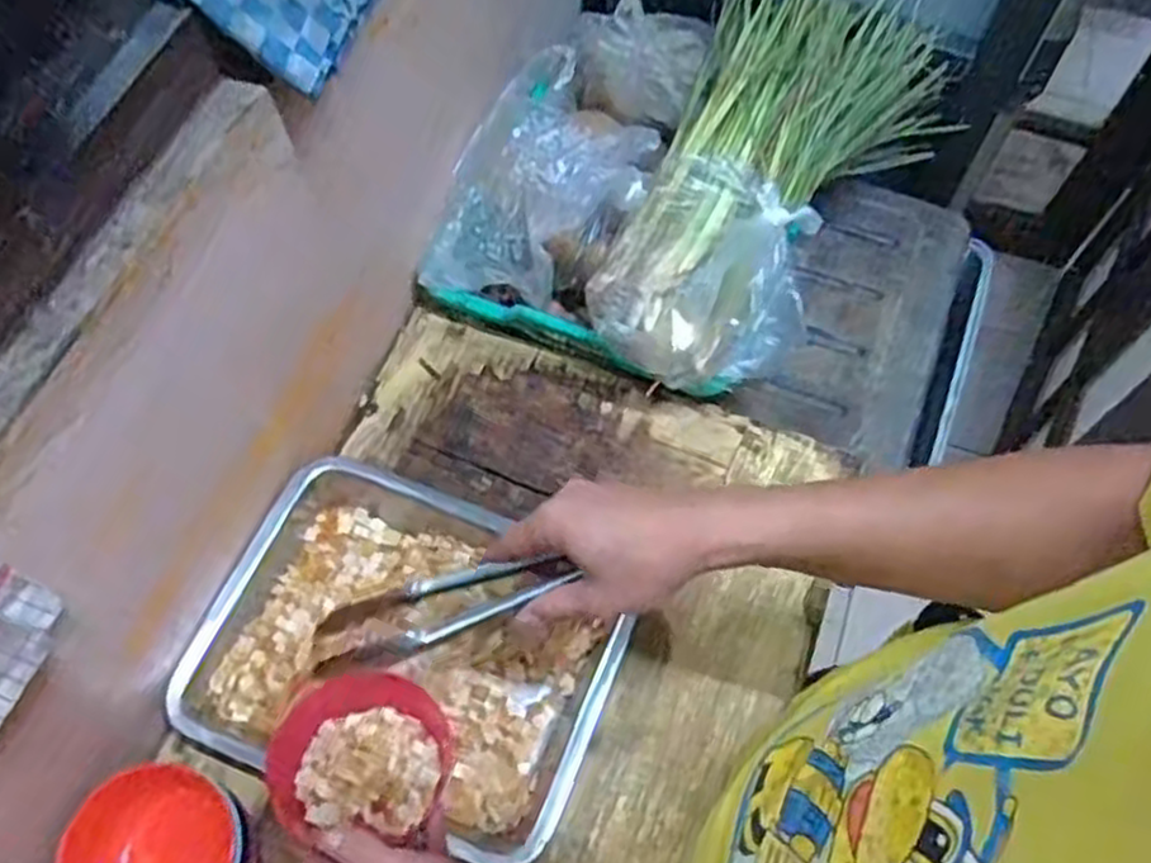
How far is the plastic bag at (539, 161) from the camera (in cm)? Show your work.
Endpoints: (576, 59), (419, 284)
Physical span ≈ 25.7 cm
Span in the image = √((576 - 419)² + (284 - 59)²) = 274 px
Focal length ≈ 910 px
Distance from the camera = focal length × physical span / span in the image = 910 × 25.7 / 274 = 85.4 cm
